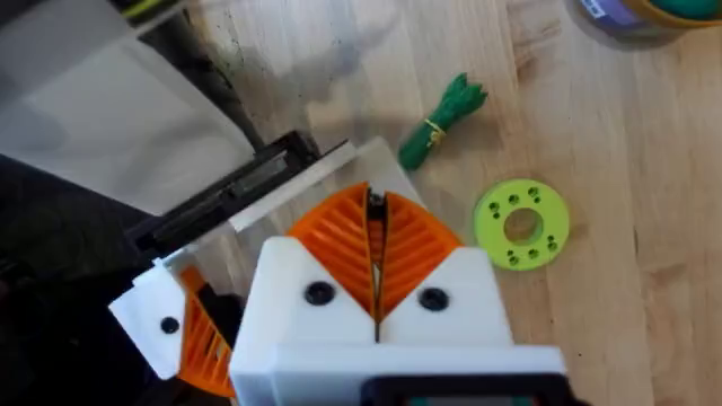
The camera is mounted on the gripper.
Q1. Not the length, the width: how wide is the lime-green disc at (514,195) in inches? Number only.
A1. 3.5

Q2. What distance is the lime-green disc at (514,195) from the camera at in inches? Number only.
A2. 15.4

